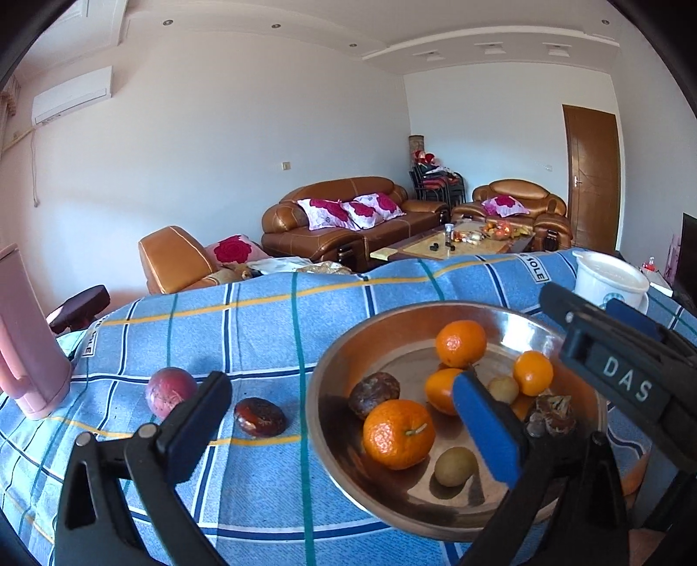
| sensor-to-steel bowl at x=330, y=361 distance (inches) | 8.3 |
| the spot at x=452, y=507 depth estimate (inches) | 4.5 |
| 3D dist the spot at x=299, y=103 to the spot at x=252, y=490 (inches) | 129.2 |
| distance from camera to the spot at x=235, y=144 (inches) | 83.3 |
| depth order the spot at x=299, y=103 vs the purple passion fruit at x=170, y=390 - farther | spot at x=299, y=103 |
| farther item, the dark brown fruit at x=259, y=416 vs the spot at x=252, y=490 | dark brown fruit at x=259, y=416 |
